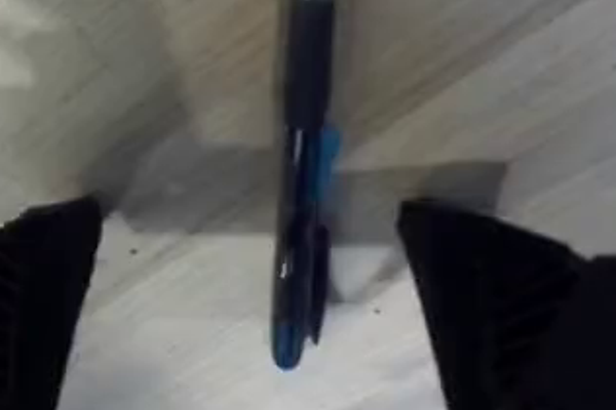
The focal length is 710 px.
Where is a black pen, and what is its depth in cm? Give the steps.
Pixel: (308, 141)
Opposite edges: (283, 136), (336, 139)
Size in the image = √((336 − 283)² + (139 − 136)²) = 53 px
True size ≈ 1.4 cm
Distance from the camera = focal length × true size ÷ size in the image = 710 × 1.4 ÷ 53 = 18.8 cm
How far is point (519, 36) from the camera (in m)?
0.17
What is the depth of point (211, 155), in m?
0.19
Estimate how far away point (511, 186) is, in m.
0.20
